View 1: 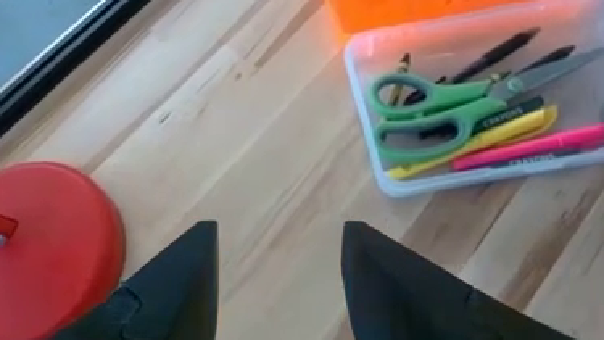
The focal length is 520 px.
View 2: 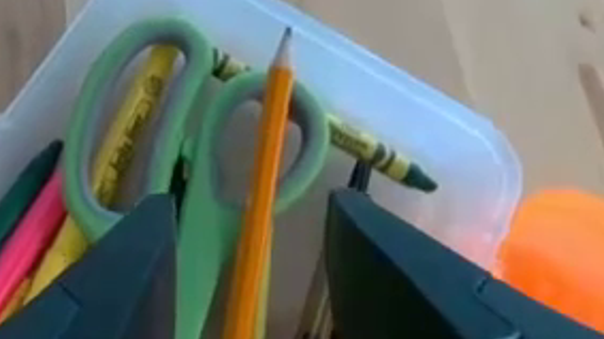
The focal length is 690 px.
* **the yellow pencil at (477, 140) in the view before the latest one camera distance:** 0.40 m
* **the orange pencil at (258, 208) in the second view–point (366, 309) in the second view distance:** 0.11 m
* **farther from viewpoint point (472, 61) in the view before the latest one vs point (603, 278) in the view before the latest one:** point (472, 61) in the view before the latest one
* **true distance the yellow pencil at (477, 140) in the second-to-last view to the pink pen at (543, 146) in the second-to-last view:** 0.05 m
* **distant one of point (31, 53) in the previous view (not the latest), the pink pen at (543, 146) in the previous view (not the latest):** point (31, 53) in the previous view (not the latest)
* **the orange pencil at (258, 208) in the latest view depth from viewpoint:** 0.20 m
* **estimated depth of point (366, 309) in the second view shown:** 0.09 m
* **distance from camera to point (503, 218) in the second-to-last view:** 0.39 m
